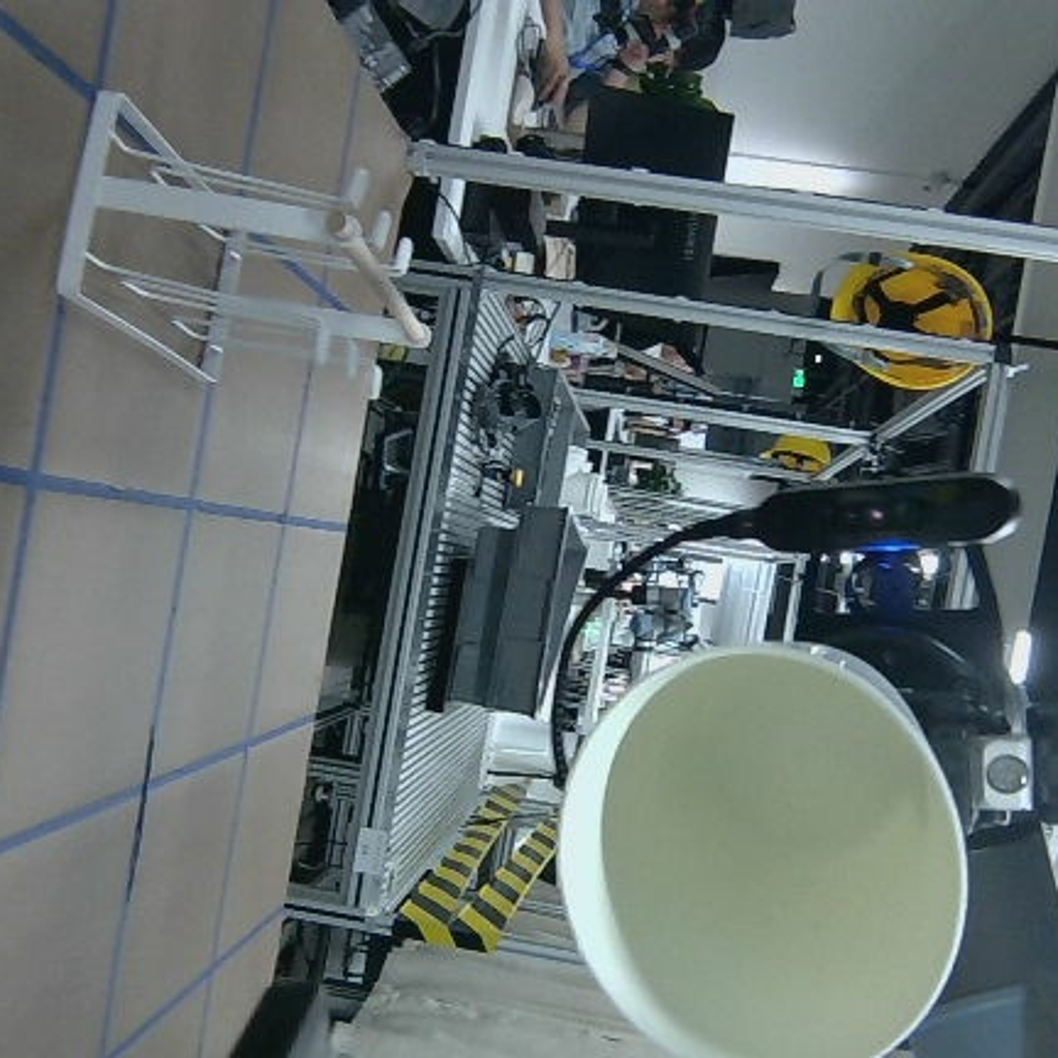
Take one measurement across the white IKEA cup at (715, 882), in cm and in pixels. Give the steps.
Real size ~ 8.5 cm
Edge pixels: (573, 930), (952, 804)
Size in the image = sqrt((952 - 573)**2 + (930 - 804)**2) = 399 px
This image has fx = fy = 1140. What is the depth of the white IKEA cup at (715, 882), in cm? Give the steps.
Depth = focal length * real size / size in the image = 1140 * 8.5 / 399 = 24.3 cm
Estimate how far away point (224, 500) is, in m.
1.010
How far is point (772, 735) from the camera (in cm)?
25.8
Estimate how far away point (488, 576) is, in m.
2.136
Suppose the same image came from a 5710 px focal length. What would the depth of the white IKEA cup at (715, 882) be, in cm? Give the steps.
Depth = focal length * real size / size in the image = 5710 * 8.5 / 399 = 121.6 cm
